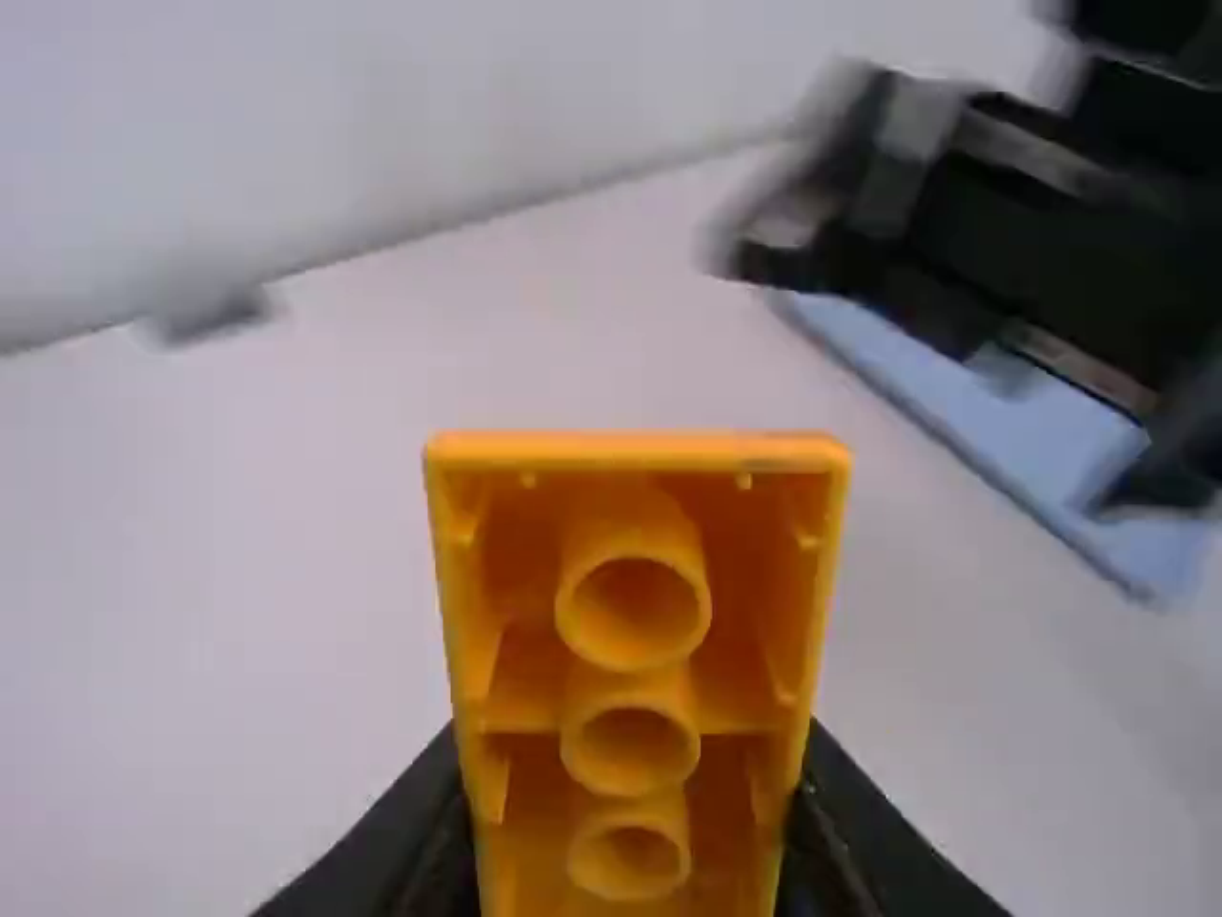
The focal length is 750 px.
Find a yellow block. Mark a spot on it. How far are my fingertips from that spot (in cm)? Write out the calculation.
Where the fingertips would meet: at (631, 736), depth ≈ 9.5 cm
Yellow block: at (634, 581), depth ≈ 7.2 cm
Ahead = object depth - fingertip depth = 7.2 - 9.5 = -2.3 cm
Right of the fingertips ≈ 0.0 cm
Down from the fingertips ≈ -2.3 cm
Total distance = √(ahead² + right² + down²) = √((-2.3)² + 0.0² + (-2.3)²) = 3.3 cm
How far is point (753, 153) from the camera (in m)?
0.763
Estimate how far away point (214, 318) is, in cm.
41.4
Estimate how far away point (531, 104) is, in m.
0.510
